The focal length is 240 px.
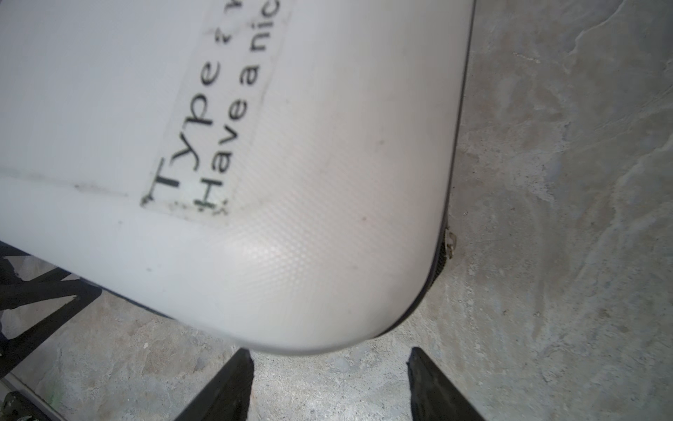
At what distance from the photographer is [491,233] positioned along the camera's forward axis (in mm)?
221

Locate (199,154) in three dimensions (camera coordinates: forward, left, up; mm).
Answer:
(68, 36, 19)

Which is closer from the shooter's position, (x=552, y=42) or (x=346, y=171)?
(x=346, y=171)

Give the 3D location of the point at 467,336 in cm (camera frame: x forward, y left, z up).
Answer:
(21.0, -12.8, -9.2)

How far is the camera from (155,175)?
74mm

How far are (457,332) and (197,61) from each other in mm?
254

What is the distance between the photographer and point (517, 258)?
0.210 metres

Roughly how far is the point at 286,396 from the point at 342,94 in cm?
28.2

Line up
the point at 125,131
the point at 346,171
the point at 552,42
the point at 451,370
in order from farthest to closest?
the point at 552,42
the point at 451,370
the point at 125,131
the point at 346,171

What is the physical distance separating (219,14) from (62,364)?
0.578 meters

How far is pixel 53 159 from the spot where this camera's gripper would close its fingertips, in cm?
13.6

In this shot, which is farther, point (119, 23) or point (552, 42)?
point (552, 42)

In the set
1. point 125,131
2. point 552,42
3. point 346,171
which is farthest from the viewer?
point 552,42

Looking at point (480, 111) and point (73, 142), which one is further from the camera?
point (480, 111)

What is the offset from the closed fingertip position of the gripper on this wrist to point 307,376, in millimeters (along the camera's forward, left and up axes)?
(155, 16, -98)

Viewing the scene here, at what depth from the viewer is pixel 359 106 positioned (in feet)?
0.205

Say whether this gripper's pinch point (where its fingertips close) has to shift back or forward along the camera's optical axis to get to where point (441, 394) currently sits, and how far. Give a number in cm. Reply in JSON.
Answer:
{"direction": "back", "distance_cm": 2.8}

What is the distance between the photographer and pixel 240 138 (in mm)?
65

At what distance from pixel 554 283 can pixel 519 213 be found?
0.197 feet

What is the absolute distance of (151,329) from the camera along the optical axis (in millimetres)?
338

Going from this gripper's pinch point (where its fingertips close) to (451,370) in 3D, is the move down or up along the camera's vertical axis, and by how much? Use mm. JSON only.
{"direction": "down", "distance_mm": 68}

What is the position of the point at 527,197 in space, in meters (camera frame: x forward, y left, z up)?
(0.217, -0.188, 0.025)

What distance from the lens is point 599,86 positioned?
21.7 centimetres

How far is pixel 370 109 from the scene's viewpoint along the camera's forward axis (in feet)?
0.206

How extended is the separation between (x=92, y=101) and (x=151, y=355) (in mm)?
348

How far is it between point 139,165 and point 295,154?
0.056 metres

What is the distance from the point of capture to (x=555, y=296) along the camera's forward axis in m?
0.196
